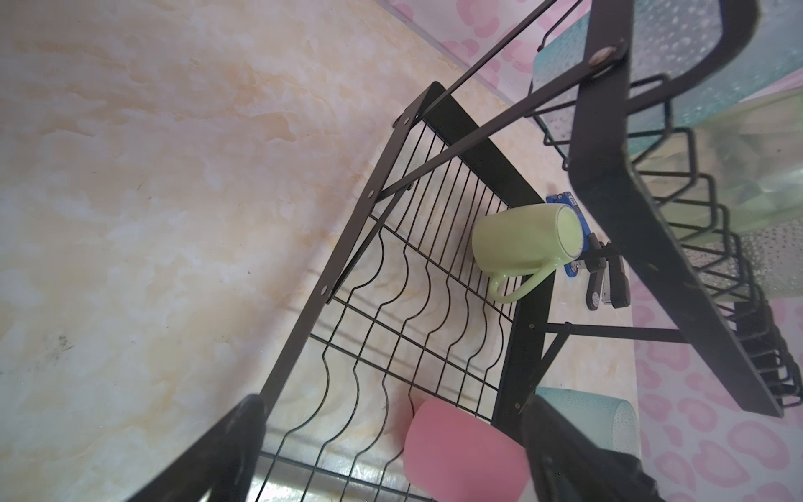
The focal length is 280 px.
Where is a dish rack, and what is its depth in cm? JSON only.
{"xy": [402, 335], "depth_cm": 31.9}
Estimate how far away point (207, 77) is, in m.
0.256
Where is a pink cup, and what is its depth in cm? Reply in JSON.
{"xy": [464, 462], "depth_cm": 23.8}
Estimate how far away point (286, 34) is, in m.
0.302
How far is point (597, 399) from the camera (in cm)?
36.6
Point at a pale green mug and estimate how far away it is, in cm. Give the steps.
Location: (528, 239)
Edges: (514, 208), (543, 279)
Apparent size = √((543 − 514)² + (279 − 208)²) = 77 px
Physical size ≈ 8.3 cm
Distance from the camera = focal length × physical size / apparent size = 280 × 8.3 / 77 = 30.2 cm
